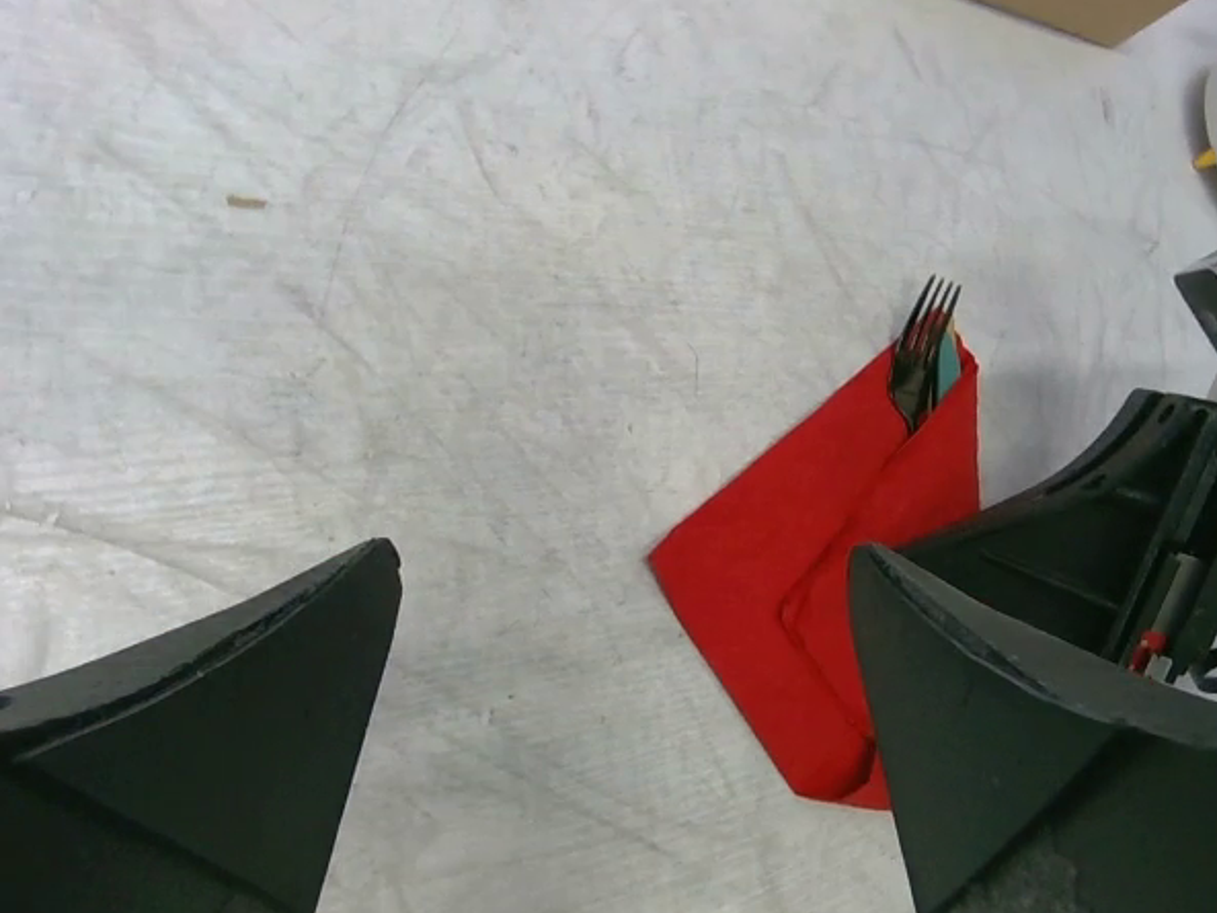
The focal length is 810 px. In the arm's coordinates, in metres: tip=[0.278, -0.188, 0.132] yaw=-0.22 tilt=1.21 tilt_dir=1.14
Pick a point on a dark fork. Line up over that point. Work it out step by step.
Dark fork: pixel (918, 341)
Going straight down, the gripper lands at: (457, 607)
Error right in the picture ≈ 0.192 m
Error up in the picture ≈ 0.126 m
Picture right, in the arm's axes = (cos(yaw), sin(yaw)) = (cos(-0.22), sin(-0.22)) = (0.976, -0.218)
Picture up, in the arm's axes = (-sin(yaw), cos(yaw)) = (0.218, 0.976)
Move = error right · picture right + error up · picture up = 0.192 · (0.976, -0.218) + 0.126 · (0.218, 0.976) = (0.215, 0.081) m
New position = tip + move = (0.278, -0.188) + (0.215, 0.081) = (0.493, -0.107) m
Length of the move = √(0.215² + 0.081²) = 0.230 m
Lined up to begin with (within 0.02 m)? 0.230 ≥ 0.02, so no
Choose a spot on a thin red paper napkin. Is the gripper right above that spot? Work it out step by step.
Thin red paper napkin: pixel (750, 573)
Going straight down, the gripper lands at: (457, 607)
Error right in the picture ≈ 0.106 m
Error up in the picture ≈ 0.017 m
Picture right, in the arm's axes = (cos(yaw), sin(yaw)) = (cos(-0.22), sin(-0.22)) = (0.976, -0.218)
Picture up, in the arm's axes = (-sin(yaw), cos(yaw)) = (0.218, 0.976)
Move = error right · picture right + error up · picture up = 0.106 · (0.976, -0.218) + 0.017 · (0.218, 0.976) = (0.107, -0.007) m
New position = tip + move = (0.278, -0.188) + (0.107, -0.007) = (0.385, -0.195) m
Length of the move = √(0.107² + (-0.007)²) = 0.107 m
Lined up (within 0.02 m)? 0.107 ≥ 0.02, so no
